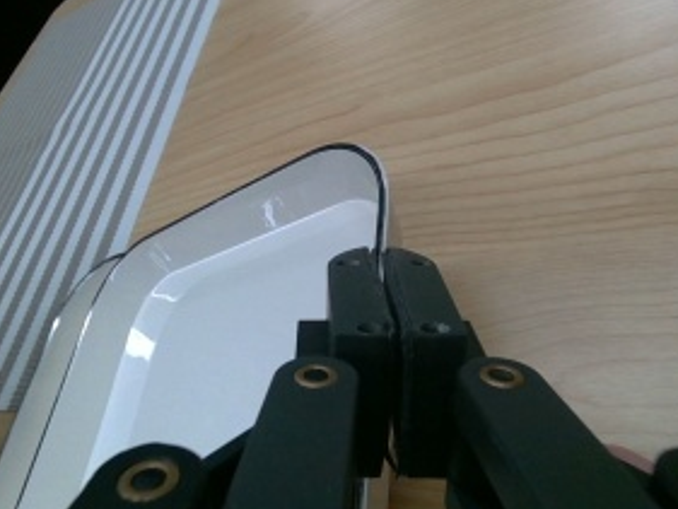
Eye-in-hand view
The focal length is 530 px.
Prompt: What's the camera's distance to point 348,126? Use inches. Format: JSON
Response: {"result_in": 9.2}

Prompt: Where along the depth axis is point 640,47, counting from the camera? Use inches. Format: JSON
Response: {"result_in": 7.1}

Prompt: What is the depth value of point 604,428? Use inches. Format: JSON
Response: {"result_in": 5.0}

